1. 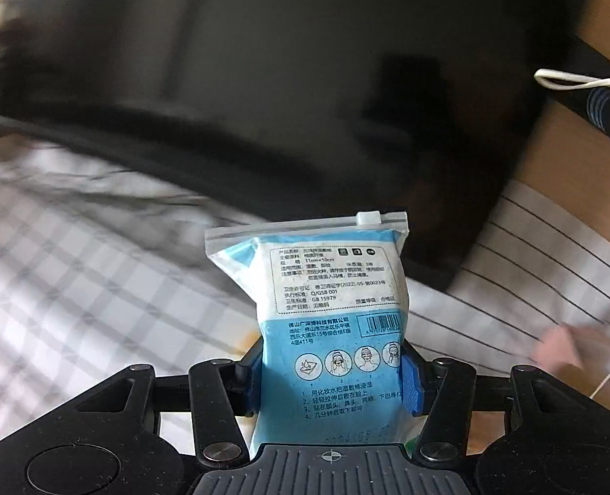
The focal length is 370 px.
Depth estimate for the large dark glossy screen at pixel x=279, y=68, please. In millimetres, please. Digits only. 290
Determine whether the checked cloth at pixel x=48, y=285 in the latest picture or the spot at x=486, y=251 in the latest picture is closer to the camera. checked cloth at pixel x=48, y=285 in the latest picture
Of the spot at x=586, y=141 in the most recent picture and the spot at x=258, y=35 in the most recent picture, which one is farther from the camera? spot at x=586, y=141 in the most recent picture
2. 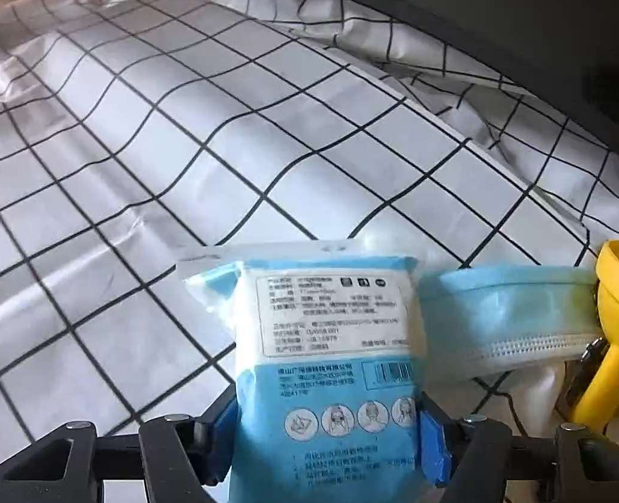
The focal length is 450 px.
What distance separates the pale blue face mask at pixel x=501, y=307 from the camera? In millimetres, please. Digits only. 181
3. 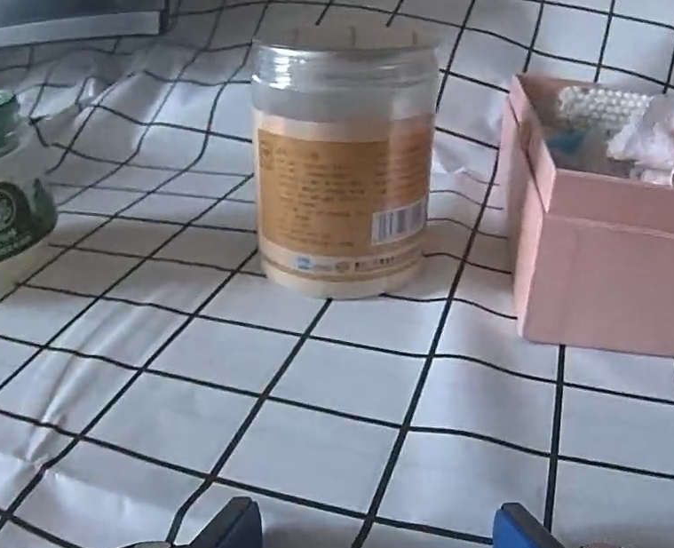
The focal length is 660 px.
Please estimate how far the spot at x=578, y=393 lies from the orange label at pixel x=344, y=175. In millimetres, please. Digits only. 112
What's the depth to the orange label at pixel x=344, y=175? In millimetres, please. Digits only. 239
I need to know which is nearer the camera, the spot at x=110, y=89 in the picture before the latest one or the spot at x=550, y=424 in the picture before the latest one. spot at x=550, y=424 in the picture before the latest one
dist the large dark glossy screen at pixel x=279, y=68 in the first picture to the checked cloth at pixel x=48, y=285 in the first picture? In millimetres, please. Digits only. 284
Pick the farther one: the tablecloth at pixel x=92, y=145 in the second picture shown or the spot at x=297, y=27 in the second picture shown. spot at x=297, y=27 in the second picture shown
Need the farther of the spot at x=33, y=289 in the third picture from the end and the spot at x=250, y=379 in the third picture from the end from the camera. spot at x=33, y=289 in the third picture from the end
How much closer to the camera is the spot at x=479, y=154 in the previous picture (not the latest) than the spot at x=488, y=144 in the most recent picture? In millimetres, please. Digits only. 161
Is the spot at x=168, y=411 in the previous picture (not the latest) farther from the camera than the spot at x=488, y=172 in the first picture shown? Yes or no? No.
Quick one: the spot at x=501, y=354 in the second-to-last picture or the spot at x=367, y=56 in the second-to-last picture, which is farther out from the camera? spot at x=367, y=56 in the second-to-last picture
